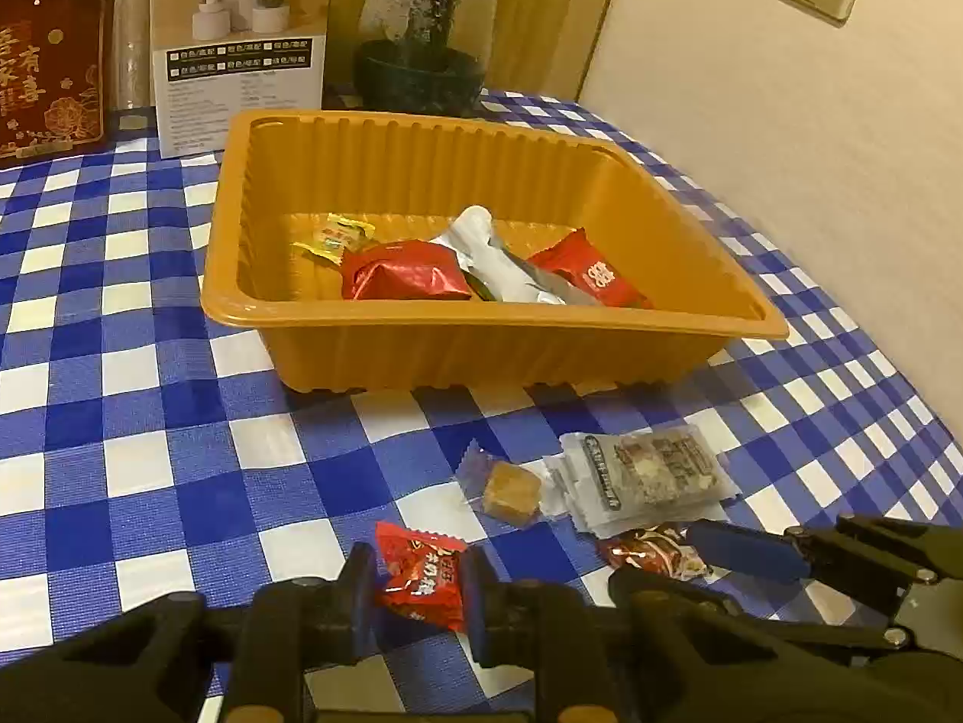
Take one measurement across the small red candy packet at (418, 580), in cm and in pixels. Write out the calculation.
Real size ~ 2.6 cm
Edge pixels: (417, 619), (421, 531)
Size in pixels = sqrt((421 - 417)**2 + (619 - 531)**2) = 88 px
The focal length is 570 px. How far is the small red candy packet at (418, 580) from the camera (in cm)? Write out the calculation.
Distance from the camera = focal length * real size / size in pixels = 570 * 2.6 / 88 = 16.8 cm
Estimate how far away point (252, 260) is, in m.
0.230
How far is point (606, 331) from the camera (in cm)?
23.5
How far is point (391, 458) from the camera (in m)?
0.235
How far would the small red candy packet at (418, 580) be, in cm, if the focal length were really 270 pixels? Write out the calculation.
Distance from the camera = focal length * real size / size in pixels = 270 * 2.6 / 88 = 8.0 cm
